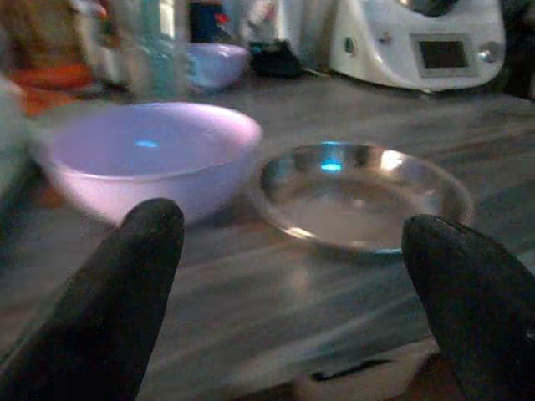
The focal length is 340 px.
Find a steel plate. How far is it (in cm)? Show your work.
Location: (359, 196)
Endpoints: (251, 185), (472, 211)
Size in the image = √((472 − 251)² + (211 − 185)²) = 223 px
Actual size ≈ 16.0 cm
Depth = focal length × actual size ÷ size in the image = 340 × 16.0 ÷ 223 = 24.4 cm
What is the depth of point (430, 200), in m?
0.27
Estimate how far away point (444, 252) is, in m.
0.08
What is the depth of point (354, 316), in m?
0.19
